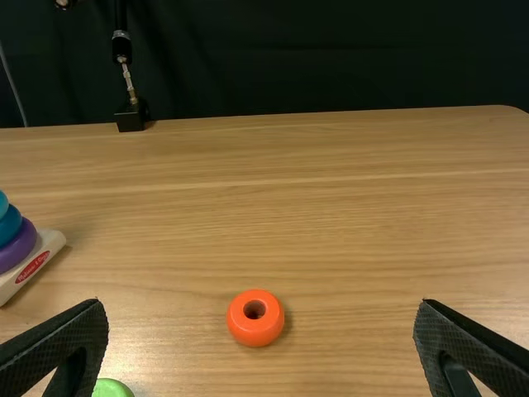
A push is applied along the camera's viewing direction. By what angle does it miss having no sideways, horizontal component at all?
54 degrees
